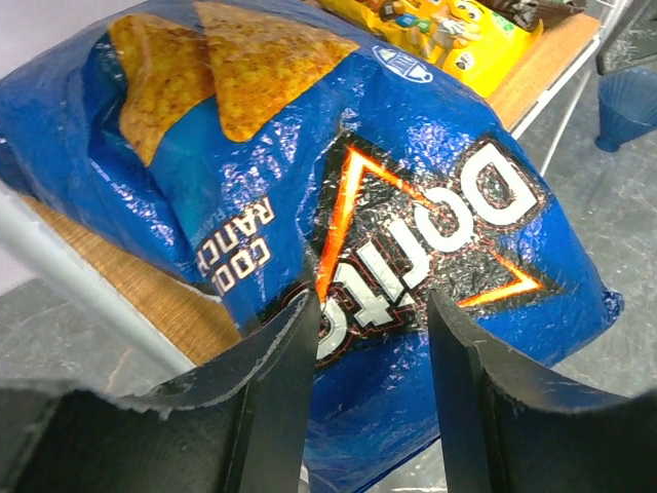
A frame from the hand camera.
[request] From the camera, how far is point column 573, row 186? Roughly is fine.
[reply] 50 centimeters or so.
[request] Depth of point column 72, row 209 from the viewer? Roughly is fine.
[reply] About 18 centimeters from the camera.
[request] Need the closer of point column 159, row 38 and point column 644, row 46 to the camera.
[reply] Point column 159, row 38 is nearer the lens.
[request] Determine whether point column 648, row 444 is positioned farther from the camera than point column 303, row 149.
[reply] no
[request] Estimate the camera's range to point column 548, row 450. Roughly is fine.
[reply] I'd say 5 centimeters.
[request] Find the real distance, not the image one, between point column 648, row 444 and point column 573, row 186. Roughly is fine.
[reply] My estimate is 54 centimeters.
